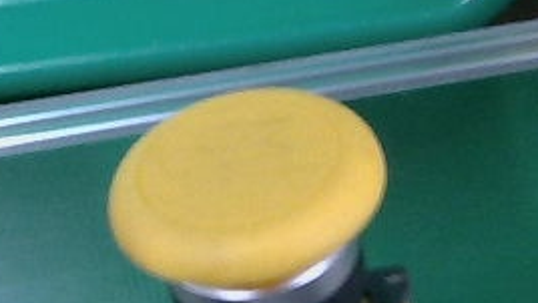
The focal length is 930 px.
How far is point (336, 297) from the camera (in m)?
0.130
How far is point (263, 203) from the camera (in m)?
0.127
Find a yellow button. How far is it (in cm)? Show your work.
Pixel: (255, 183)
Edges: (111, 188), (384, 188)
Size in pixels = 384 - 111 = 273 px
Physical size ~ 3.9 cm
Depth = focal length * physical size / size in pixels = 930 * 3.9 / 273 = 13.3 cm
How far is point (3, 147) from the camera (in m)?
0.216
